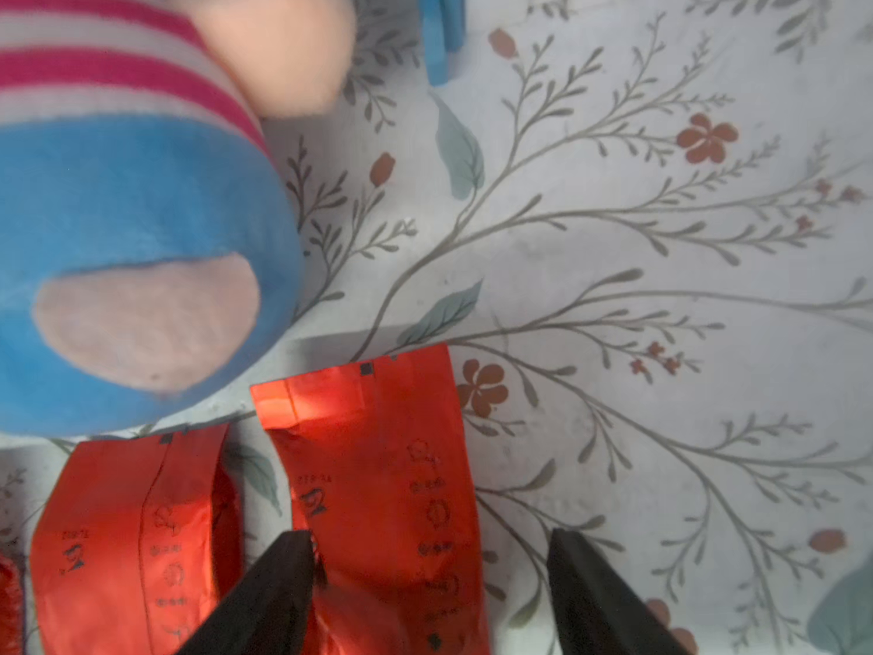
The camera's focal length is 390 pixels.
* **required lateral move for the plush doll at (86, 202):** Left.
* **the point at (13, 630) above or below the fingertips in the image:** Below.
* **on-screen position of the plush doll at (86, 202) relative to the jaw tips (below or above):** Above.
